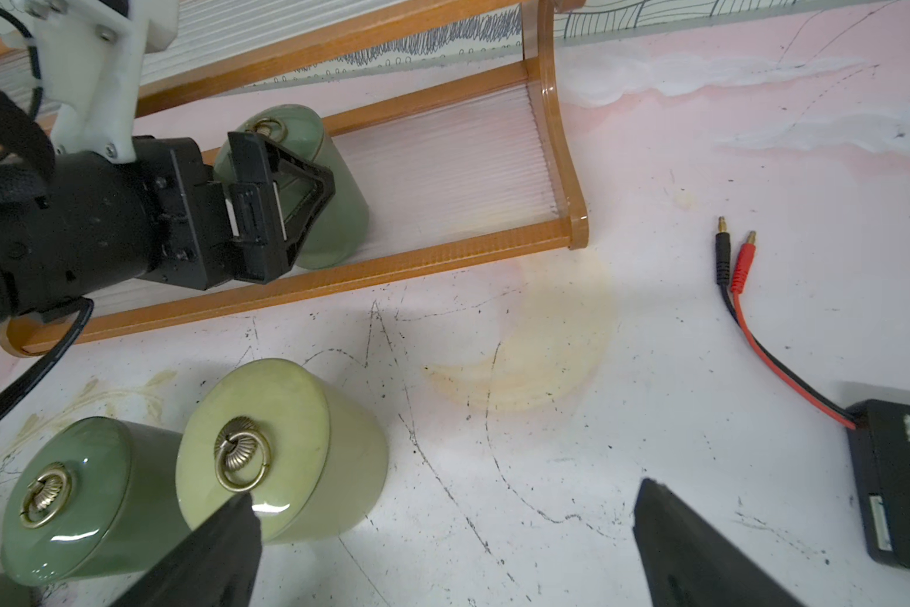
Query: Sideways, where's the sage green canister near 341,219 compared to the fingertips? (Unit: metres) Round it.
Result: left: 0.08
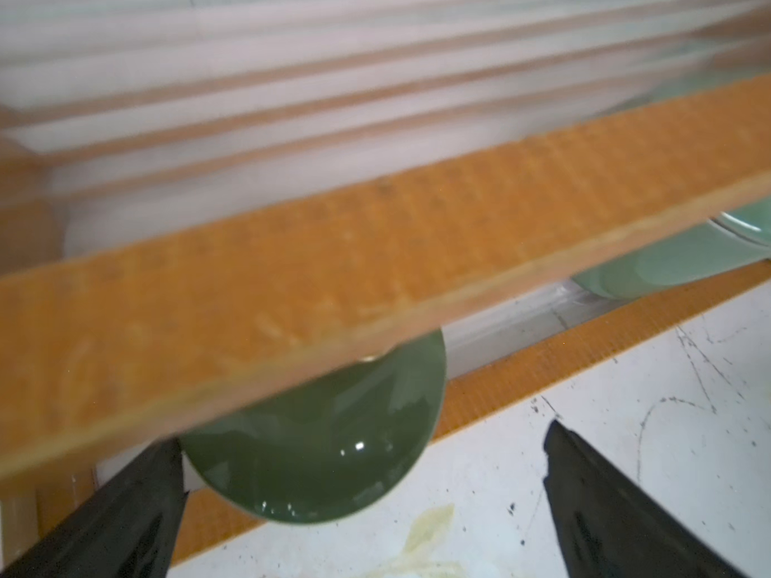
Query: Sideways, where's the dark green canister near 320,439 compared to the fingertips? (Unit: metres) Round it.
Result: left: 0.01
